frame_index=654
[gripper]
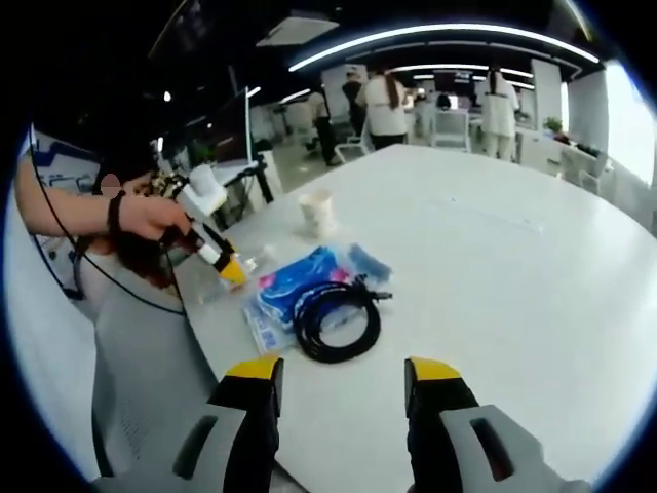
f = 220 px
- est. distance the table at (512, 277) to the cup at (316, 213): 37 centimeters
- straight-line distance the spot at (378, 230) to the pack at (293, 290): 22 centimeters
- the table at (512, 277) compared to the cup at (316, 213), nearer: the table
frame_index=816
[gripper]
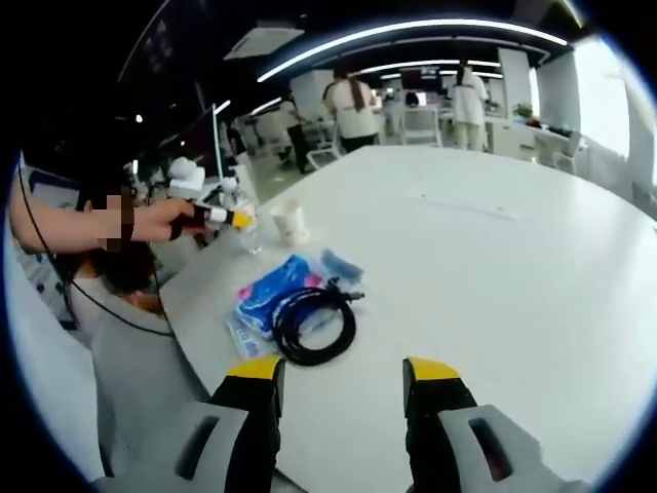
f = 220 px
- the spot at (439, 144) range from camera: 215 centimeters
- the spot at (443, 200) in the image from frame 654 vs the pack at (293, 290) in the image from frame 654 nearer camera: the pack at (293, 290) in the image from frame 654
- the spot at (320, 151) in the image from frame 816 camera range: 223 centimeters
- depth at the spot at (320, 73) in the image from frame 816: 377 centimeters
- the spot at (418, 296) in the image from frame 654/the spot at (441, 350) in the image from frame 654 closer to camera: the spot at (441, 350) in the image from frame 654
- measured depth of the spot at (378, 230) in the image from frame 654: 43 centimeters
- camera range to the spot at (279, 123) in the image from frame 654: 410 centimeters
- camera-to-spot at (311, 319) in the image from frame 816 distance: 28 centimeters
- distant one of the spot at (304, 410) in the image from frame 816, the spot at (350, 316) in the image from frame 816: the spot at (350, 316) in the image from frame 816
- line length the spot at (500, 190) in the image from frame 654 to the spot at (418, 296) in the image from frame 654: 48 centimeters
